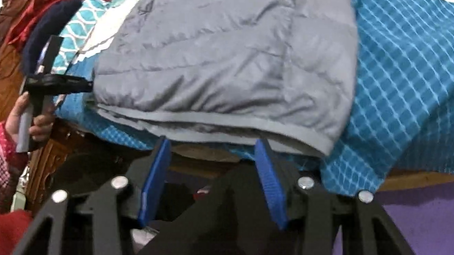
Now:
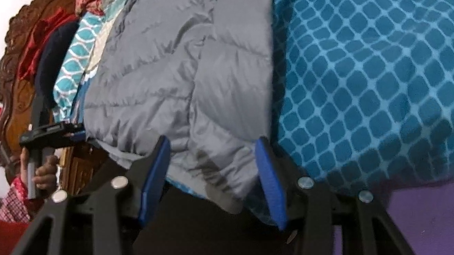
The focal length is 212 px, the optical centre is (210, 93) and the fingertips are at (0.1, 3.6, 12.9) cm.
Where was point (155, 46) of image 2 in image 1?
[225, 18]
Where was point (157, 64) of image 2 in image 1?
[229, 33]
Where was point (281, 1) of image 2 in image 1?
[356, 4]
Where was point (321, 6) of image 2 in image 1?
[380, 15]
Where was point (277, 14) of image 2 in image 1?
[356, 12]
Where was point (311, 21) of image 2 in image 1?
[374, 23]
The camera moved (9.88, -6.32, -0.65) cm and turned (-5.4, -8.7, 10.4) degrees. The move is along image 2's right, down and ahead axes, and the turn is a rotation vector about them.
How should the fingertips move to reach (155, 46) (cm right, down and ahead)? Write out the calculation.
Same point in image 1: (225, 18)
Lens distortion: small
With the camera's turn undone = (225, 18) rotated by (5.4, 8.7, -10.4) degrees = (242, -11)
Parallax in x = 242 − 155 = 87 px
Pixels from centre = 242 − 210 = 32 px
Depth = (focal length × move right − pixels from centre × move ahead) / parallax = (212 × 9.88 − 32 × (-0.65)) / 87 = (2094.56 − (-20.8)) / 87 = 2115.36 / 87 = 24.3 cm
Right of the camera ≈ -6.6 cm
Down from the camera ≈ -5.6 cm
Offset = (right, down, depth) − fingertips = (-6.6, -5.6, 24.3) − (0.1, 3.6, 12.9) = (-6.7, -9.2, 11.4) cm
If I closed now, would that point be between the fingertips? no
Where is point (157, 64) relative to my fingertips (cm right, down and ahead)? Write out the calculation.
Same point in image 1: (229, 33)
Lens distortion: small
With the camera's turn undone = (229, 33) rotated by (5.4, 8.7, -10.4) degrees = (249, 4)
Parallax in x = 249 − 157 = 92 px
Pixels from centre = 249 − 210 = 39 px
Depth = (focal length × move right − pixels from centre × move ahead) / parallax = (212 × 9.88 − 39 × (-0.65)) / 92 = (2094.56 − (-25.35)) / 92 = 2119.91 / 92 = 23.0 cm
Right of the camera ≈ -5.9 cm
Down from the camera ≈ -3.3 cm
Offset = (right, down, depth) − fingertips = (-5.9, -3.3, 23.0) − (0.1, 3.6, 12.9) = (-6.0, -6.9, 10.1) cm
If I closed now, would that point be between the fingertips? no
